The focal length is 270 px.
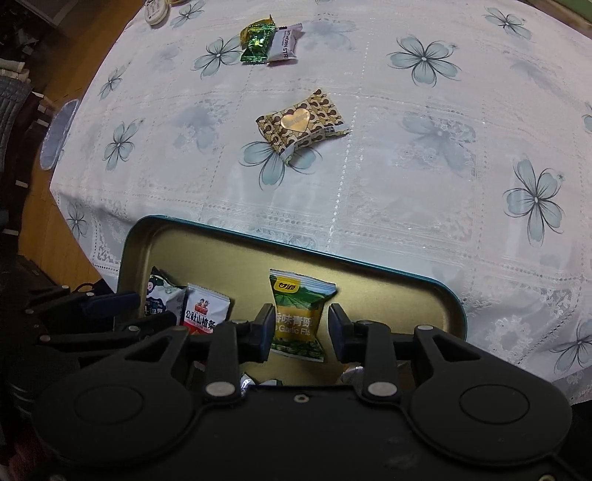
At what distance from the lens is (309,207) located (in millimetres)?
237

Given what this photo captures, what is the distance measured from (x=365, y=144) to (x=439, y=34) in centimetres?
18.8

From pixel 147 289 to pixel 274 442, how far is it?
27.3cm

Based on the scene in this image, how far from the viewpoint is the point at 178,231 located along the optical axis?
25.8 cm

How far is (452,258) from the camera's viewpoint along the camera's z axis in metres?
0.203

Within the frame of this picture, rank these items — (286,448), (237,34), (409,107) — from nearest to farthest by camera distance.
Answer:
(286,448)
(409,107)
(237,34)

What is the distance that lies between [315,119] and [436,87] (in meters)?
0.131

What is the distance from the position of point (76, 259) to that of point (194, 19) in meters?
0.893

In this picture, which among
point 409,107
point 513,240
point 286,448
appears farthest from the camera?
point 409,107

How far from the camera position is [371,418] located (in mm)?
48

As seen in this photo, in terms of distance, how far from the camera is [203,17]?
12.38 inches

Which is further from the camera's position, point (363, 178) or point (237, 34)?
point (237, 34)

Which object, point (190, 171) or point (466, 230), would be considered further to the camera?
point (190, 171)

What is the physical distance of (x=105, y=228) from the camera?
1.157 ft

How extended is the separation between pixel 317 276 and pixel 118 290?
203 millimetres

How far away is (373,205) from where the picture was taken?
22.4cm

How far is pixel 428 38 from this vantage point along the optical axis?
0.228 metres

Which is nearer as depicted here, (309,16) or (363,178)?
(363,178)

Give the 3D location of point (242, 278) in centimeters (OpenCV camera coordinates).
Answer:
(-5.4, 3.1, 23.8)

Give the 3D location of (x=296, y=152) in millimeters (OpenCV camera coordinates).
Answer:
(-6, -83, 245)

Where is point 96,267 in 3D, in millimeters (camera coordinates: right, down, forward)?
(-336, 41, 355)

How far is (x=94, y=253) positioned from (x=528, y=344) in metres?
0.577

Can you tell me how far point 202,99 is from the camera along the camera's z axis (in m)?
0.283
